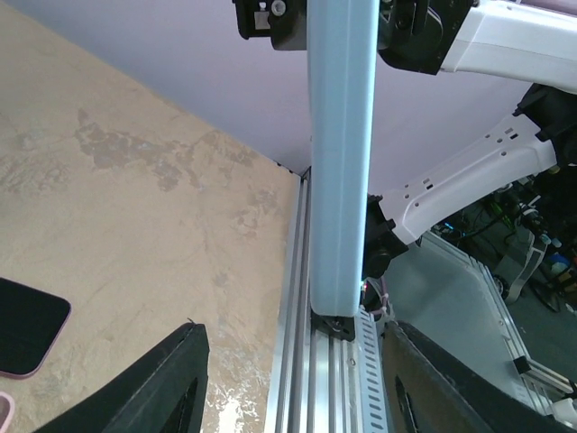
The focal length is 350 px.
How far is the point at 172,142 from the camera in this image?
0.57 metres

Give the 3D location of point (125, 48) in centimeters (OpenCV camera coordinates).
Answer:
(-30.6, -31.6, 65.1)

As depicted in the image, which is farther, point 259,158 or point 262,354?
point 259,158

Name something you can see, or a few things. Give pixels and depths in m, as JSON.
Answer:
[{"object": "light blue phone case", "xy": [343, 162], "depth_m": 0.073}]

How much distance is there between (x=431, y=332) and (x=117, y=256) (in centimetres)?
52.6

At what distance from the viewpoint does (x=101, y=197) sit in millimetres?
420

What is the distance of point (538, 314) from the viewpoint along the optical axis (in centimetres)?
284.3

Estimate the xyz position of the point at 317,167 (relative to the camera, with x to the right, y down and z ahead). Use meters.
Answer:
(0.006, -0.011, 0.074)

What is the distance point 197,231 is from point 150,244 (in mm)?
72

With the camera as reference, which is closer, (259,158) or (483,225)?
(259,158)

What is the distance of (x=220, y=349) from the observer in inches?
14.93

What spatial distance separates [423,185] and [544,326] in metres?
3.10

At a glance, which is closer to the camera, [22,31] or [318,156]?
[318,156]

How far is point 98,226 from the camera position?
0.39 meters

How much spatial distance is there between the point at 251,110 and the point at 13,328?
55.1 cm

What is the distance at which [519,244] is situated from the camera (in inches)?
68.36

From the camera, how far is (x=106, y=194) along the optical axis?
1.401 ft

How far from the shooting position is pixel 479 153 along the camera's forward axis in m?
0.41
